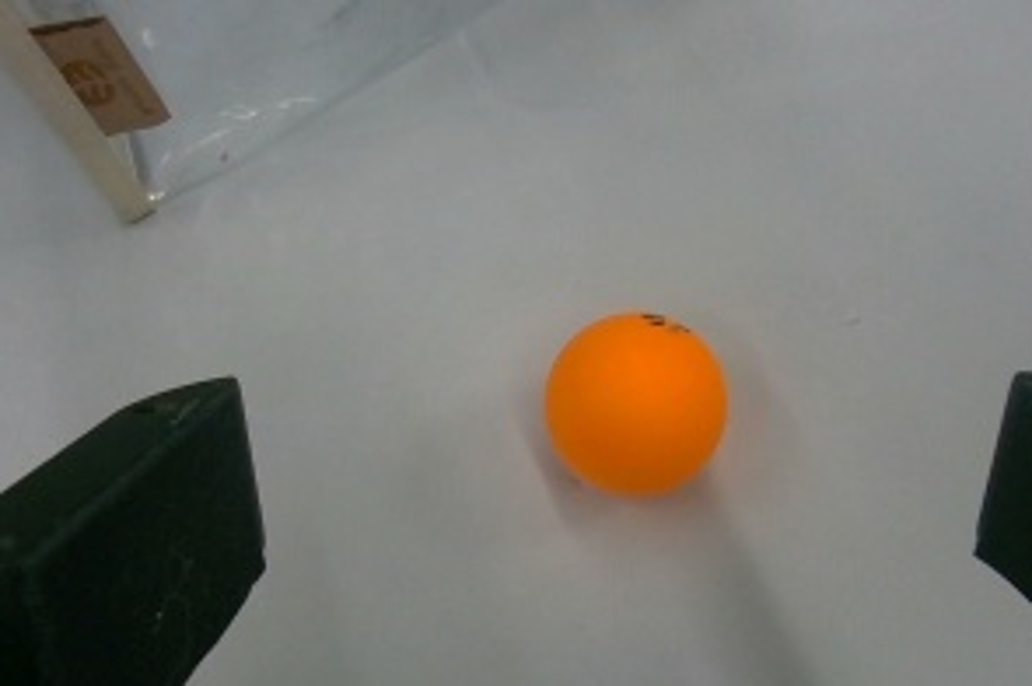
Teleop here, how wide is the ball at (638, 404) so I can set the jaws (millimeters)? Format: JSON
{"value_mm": 39}

